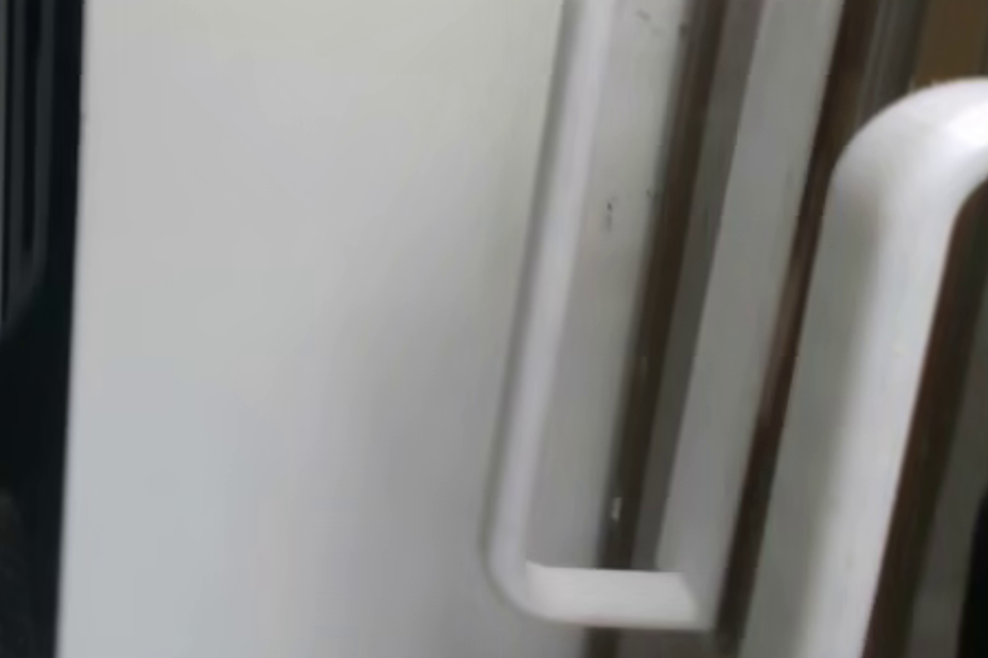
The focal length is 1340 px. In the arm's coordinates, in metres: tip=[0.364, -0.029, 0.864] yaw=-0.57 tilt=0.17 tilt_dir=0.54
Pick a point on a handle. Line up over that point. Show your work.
Handle: pixel (551, 593)
Spot straight below the gripper: (398, 173)
Offset right in the picture: about 0.020 m
Offset up in the picture: about -0.053 m
Picture right, in the arm's axes = (cos(yaw), sin(yaw)) = (cos(-0.57), sin(-0.57)) = (0.842, -0.540)
Picture up, in the arm's axes = (-sin(yaw), cos(yaw)) = (0.540, 0.842)
Move = offset right * picture right + offset up * picture up = 0.020 * (0.842, -0.540) + (-0.053) * (0.540, 0.842) = (-0.012, -0.055) m
Goal = tip + move = (0.364, -0.029) + (-0.012, -0.055) = (0.352, -0.084) m
Length of the move = sqrt((-0.012)^2 + (-0.055)^2) = 0.056 m
Already lined up (within 0.02 m)? 0.056 >= 0.02, so no
